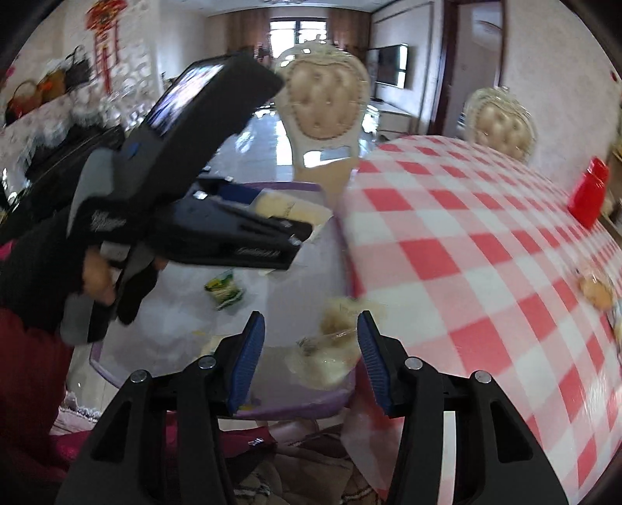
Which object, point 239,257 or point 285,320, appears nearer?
point 239,257

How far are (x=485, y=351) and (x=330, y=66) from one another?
3.873 feet

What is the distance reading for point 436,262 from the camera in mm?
230

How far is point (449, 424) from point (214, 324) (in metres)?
0.301

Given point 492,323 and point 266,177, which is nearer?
point 492,323

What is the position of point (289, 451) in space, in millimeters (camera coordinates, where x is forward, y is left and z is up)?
(246, 30, -262)

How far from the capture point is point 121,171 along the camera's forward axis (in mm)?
80

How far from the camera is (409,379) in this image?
0.068 metres

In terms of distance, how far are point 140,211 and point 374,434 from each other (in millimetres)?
199

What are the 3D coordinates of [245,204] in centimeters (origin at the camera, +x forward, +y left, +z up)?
(22.5, 6.6, 5.3)

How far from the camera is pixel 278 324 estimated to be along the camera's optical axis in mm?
312

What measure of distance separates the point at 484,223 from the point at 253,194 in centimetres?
32.3

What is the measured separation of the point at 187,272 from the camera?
14.62 inches

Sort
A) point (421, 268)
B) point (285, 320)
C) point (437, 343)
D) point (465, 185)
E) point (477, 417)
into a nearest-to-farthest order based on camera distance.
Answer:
point (477, 417), point (437, 343), point (421, 268), point (285, 320), point (465, 185)

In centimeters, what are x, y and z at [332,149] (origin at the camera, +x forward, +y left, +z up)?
(109.1, -10.3, 53.4)

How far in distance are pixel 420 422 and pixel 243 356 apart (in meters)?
0.065

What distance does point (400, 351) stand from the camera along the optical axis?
0.276 ft

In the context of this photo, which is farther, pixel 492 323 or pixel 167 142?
pixel 492 323

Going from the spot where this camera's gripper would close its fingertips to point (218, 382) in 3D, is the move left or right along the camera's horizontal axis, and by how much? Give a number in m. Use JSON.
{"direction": "left", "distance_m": 0.033}

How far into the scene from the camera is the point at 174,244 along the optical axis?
9.7cm

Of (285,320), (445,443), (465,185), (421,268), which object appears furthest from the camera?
(465,185)

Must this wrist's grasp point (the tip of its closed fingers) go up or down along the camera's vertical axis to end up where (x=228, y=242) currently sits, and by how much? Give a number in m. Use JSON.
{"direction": "up", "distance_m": 0.044}

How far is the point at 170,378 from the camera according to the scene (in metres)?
0.068

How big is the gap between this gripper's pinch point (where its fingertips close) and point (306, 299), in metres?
0.216

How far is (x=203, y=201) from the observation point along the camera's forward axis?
0.379 ft

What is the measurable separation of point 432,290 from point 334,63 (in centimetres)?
113.5

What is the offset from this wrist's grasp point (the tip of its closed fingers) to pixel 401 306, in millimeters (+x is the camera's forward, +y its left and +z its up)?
(62, -75, -4)
